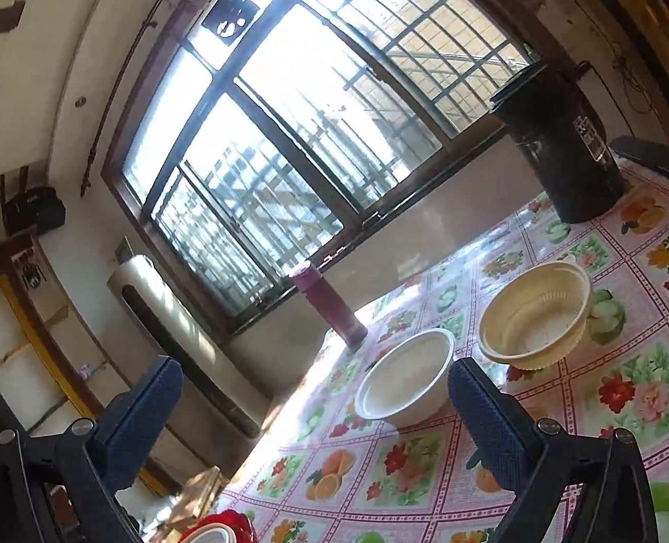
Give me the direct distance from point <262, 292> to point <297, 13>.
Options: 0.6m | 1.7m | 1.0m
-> 1.7m
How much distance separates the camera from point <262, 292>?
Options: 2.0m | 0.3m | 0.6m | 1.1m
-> 2.0m
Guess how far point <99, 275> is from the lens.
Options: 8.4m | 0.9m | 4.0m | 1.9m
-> 1.9m
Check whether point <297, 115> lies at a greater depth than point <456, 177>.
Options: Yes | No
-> Yes
